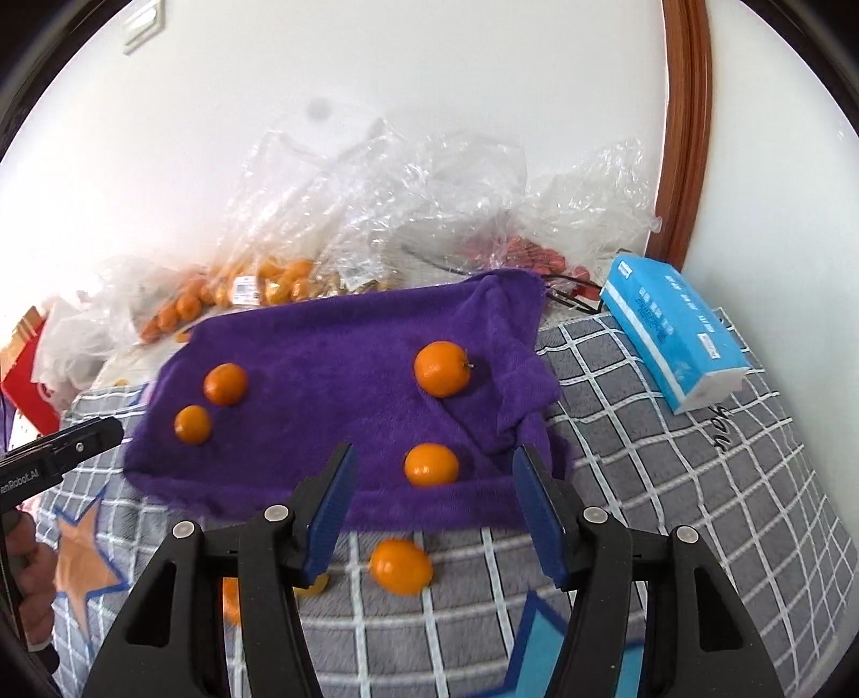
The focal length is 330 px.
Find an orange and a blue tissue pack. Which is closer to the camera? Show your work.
Orange: pixel (443, 369), depth ≈ 23.6 cm
Blue tissue pack: pixel (696, 362), depth ≈ 19.1 cm
Depths: 19.1 < 23.6
Closer: blue tissue pack
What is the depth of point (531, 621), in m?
0.140
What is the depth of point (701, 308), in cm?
22.5
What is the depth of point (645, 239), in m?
0.456
